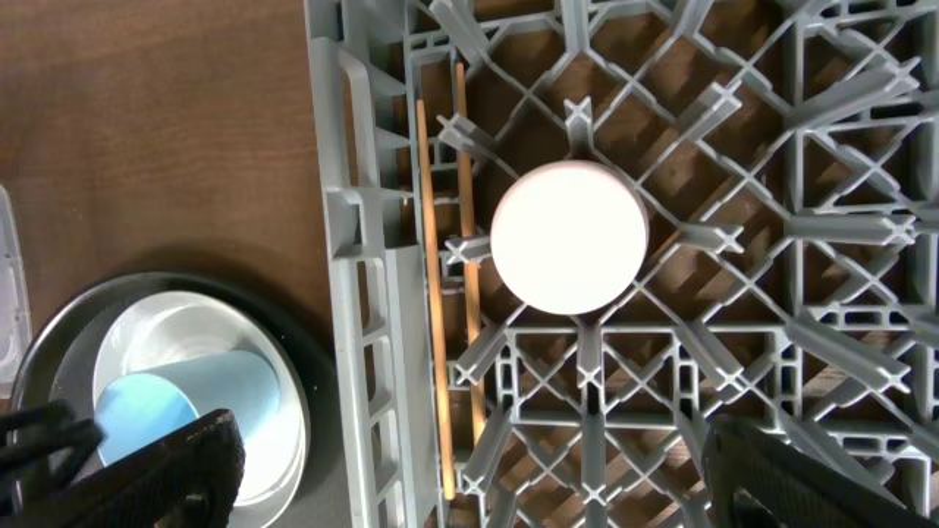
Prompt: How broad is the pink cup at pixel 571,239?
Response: 6cm

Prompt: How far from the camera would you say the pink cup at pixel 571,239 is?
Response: 18cm

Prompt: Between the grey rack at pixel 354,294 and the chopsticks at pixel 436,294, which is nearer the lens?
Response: the grey rack

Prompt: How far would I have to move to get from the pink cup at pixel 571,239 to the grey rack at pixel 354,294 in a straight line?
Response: 10cm

